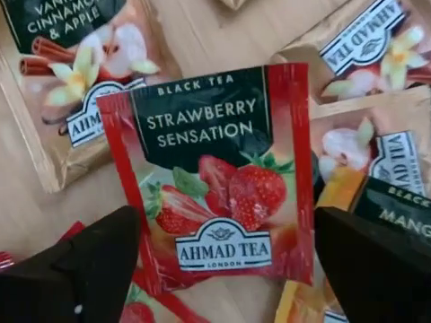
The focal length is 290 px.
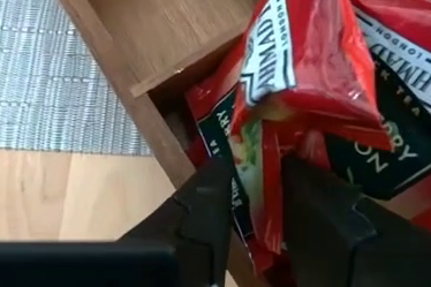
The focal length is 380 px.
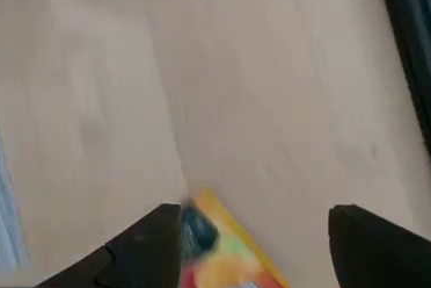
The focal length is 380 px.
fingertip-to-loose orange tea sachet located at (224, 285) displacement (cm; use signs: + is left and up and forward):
[+1, -9, +7]
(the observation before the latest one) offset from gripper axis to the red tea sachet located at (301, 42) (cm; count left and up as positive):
[-1, +4]
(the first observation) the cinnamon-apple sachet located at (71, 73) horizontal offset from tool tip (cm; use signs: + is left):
+6
